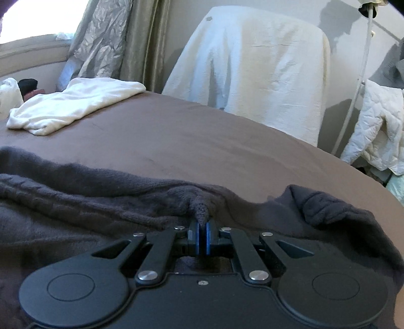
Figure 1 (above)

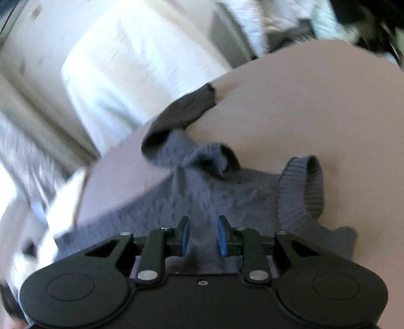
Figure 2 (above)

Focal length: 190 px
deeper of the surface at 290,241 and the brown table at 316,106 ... the brown table at 316,106
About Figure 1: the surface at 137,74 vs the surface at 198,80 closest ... the surface at 198,80
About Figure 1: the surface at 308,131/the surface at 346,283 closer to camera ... the surface at 346,283
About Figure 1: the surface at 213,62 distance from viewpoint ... 30 in
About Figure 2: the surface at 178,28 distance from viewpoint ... 23 in
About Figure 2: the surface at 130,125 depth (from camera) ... 35 in
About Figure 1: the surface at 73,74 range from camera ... 29 in
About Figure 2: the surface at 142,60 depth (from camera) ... 26 in
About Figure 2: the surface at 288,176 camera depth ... 8 in
